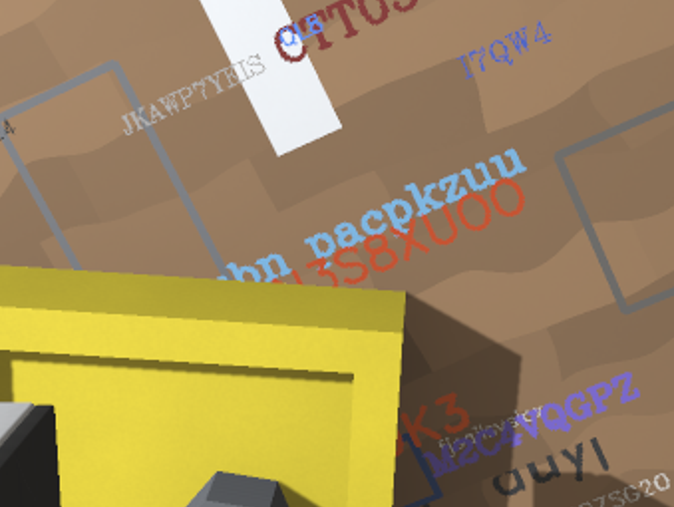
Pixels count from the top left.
[INFO] the tray @ (x=156, y=438) → the surface at (x=671, y=478) length: 0.094 metres.
[INFO] the surface at (x=671, y=478) camera range: 0.187 metres.
[INFO] the tray @ (x=156, y=438) camera range: 0.191 metres.
[INFO] camera-to-surface at (x=376, y=209) distance: 0.177 metres.
[INFO] the surface at (x=476, y=408) depth (from camera): 0.187 metres.
[INFO] camera-to-surface at (x=253, y=281) distance: 0.183 metres.
[INFO] measured depth of the surface at (x=146, y=191): 0.180 metres.
